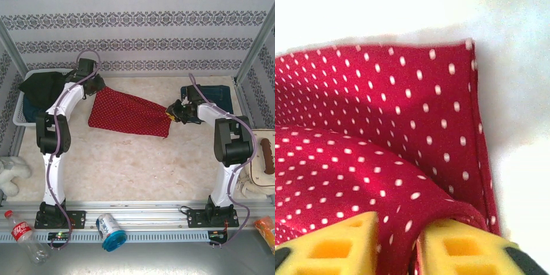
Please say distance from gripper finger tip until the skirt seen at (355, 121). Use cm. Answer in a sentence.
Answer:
The gap from the gripper tips to the skirt seen at (355, 121) is around 10.2 cm.
